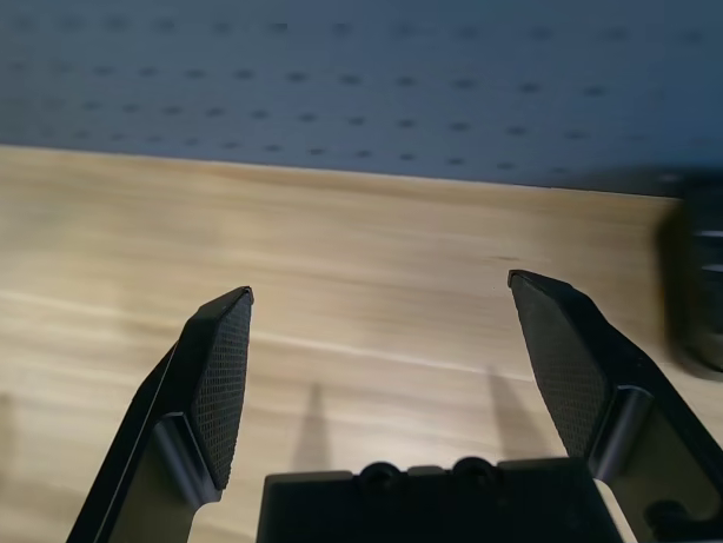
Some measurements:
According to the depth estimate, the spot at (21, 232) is 10.3 in from the camera.
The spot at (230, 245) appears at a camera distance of 9.8 in.
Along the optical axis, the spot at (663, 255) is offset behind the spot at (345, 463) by 1.2 in.
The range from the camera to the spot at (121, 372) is 8.8 in.
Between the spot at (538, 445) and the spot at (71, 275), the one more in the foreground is the spot at (538, 445).
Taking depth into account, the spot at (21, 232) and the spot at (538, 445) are 11.7 in apart.
